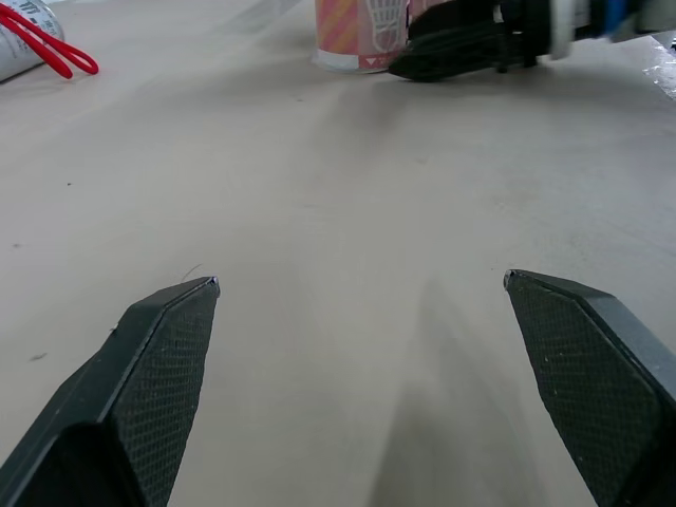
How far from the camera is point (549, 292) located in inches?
3.29

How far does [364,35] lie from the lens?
0.292m

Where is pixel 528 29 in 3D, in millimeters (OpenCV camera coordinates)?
(117, -139, 256)

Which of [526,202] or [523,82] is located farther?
[523,82]

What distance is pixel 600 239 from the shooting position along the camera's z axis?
152 mm

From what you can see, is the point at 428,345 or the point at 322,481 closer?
the point at 322,481

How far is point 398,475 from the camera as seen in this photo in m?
0.095

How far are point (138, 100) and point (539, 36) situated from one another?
0.908 ft

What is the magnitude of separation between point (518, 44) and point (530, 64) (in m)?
0.034

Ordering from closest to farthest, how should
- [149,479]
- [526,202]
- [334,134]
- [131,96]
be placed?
[149,479] → [526,202] → [334,134] → [131,96]

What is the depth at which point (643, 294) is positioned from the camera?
0.131m

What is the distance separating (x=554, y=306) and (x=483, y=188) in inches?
4.31

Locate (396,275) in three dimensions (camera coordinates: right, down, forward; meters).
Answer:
(0.020, 0.008, 0.145)

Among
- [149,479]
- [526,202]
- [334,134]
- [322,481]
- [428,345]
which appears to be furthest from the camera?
[334,134]

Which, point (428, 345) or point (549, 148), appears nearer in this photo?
point (428, 345)

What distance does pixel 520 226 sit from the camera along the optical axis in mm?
161

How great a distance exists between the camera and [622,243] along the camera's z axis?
14.9 cm

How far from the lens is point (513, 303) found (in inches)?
4.07

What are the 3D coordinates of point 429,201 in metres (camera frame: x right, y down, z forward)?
(0.038, -0.022, 0.178)

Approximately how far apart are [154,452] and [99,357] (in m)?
0.018

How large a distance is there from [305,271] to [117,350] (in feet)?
0.283

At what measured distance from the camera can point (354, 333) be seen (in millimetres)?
127

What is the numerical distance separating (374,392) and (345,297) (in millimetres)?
36
